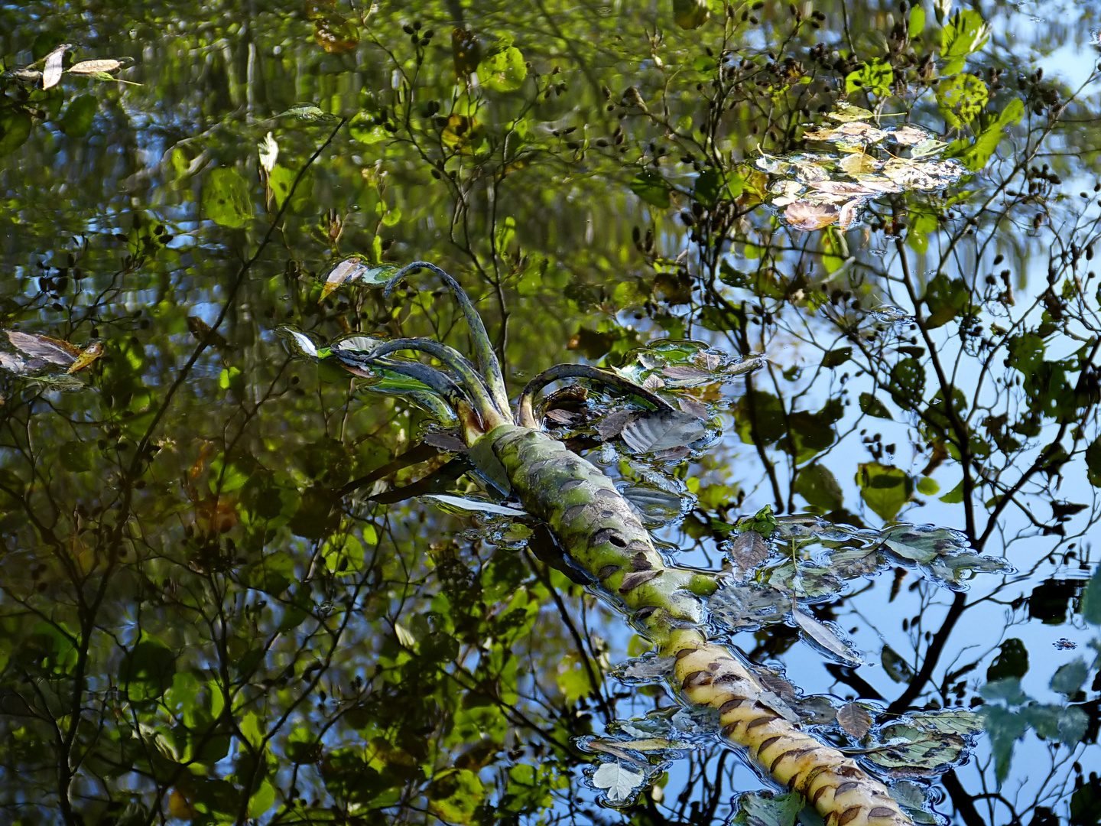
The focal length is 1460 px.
Operator: Actual length of the white leaf floating near x=472, y=505, please. Reply in plain English.
Robot: It's about 3.0in long.
Operator: From where the camera stands, is the decaying leaf near x=925, y=743 or the curled green shoot near x=475, y=330 closer? Reply in plain English.
Robot: The decaying leaf is closest.
Operator: How wide is the curled green shoot near x=475, y=330, for grasping purposes? Reply in plain English.
Robot: About 0.5in, judging by the image.
Operator: How wide is the decaying leaf near x=925, y=743 where the fingers would close on it? Reply in plain English.
Robot: Approximately 1.5in.
